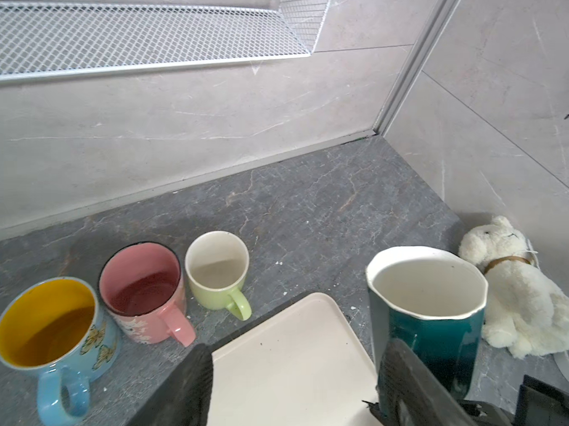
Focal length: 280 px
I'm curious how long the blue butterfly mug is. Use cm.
13 centimeters.

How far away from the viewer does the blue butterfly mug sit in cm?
34 centimeters.

